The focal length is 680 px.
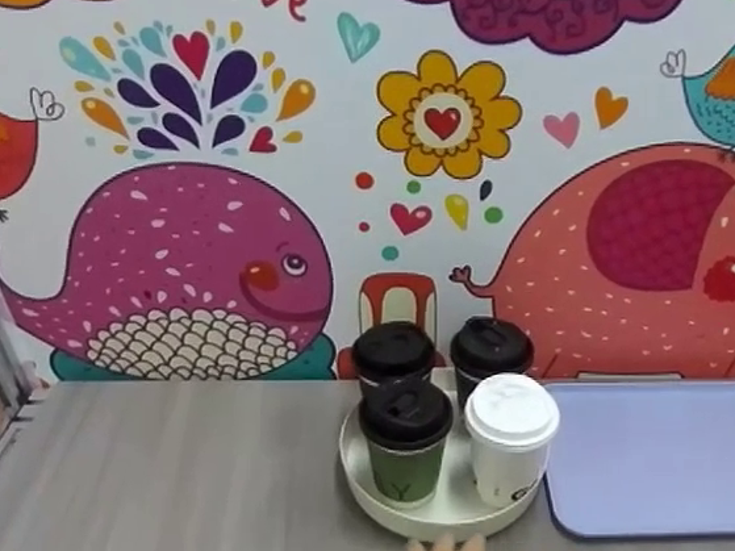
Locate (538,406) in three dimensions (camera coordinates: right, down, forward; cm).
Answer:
(16.3, 12.4, 62.8)

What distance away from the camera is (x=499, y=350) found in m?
0.693

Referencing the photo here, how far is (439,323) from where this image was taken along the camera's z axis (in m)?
0.821

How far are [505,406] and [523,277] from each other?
0.657 ft

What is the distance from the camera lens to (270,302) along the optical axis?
0.828 m

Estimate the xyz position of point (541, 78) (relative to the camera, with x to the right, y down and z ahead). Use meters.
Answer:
(0.168, -0.189, 0.662)

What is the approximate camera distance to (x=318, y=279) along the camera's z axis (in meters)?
0.801

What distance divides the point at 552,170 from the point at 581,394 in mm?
276

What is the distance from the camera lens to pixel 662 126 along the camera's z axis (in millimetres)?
673

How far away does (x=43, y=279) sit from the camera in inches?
32.83

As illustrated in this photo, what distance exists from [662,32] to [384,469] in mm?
487

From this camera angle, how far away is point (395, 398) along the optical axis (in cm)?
62.6

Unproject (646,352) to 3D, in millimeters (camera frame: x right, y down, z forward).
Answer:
(350, 95, 822)

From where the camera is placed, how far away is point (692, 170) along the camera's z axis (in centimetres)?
69.4

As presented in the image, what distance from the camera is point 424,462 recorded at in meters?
0.650
